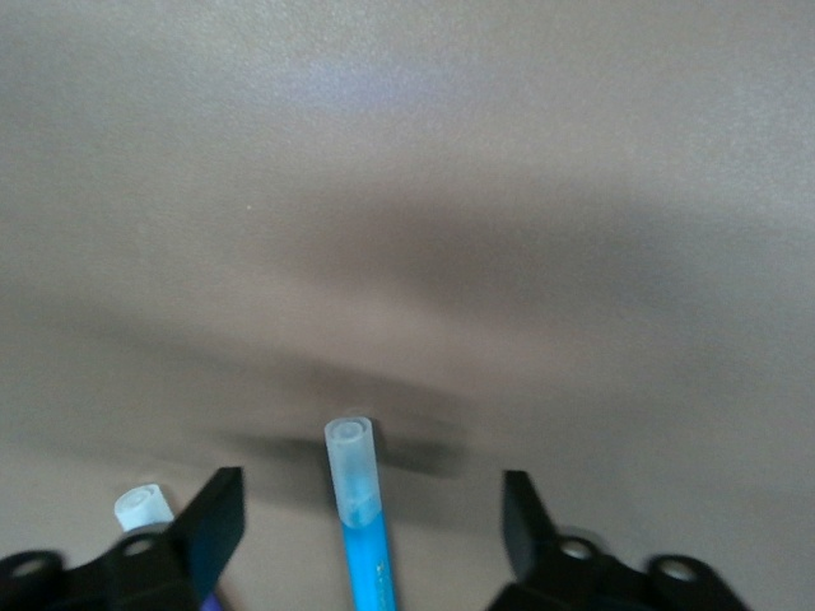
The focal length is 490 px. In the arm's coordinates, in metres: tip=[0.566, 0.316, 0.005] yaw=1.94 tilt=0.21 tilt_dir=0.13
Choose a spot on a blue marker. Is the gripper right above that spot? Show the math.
Blue marker: pixel (361, 517)
Where the gripper would land: (379, 481)
Error right in the picture ≈ -0.006 m
Error up in the picture ≈ -0.013 m
Picture right, in the arm's axes = (cos(yaw), sin(yaw)) = (cos(1.94), sin(1.94)) = (-0.361, 0.933)
Picture up, in the arm's axes = (-sin(yaw), cos(yaw)) = (-0.933, -0.361)
Move = error right * picture right + error up * picture up = -0.006 * (-0.361, 0.933) + (-0.013) * (-0.933, -0.361) = (0.014, -0.001) m
New position = tip + move = (0.566, 0.316) + (0.014, -0.001) = (0.580, 0.315) m
Length of the move = sqrt(0.014^2 + (-0.001)^2) = 0.014 m
Lined up (within 0.02 m)? 0.014 < 0.02, so yes
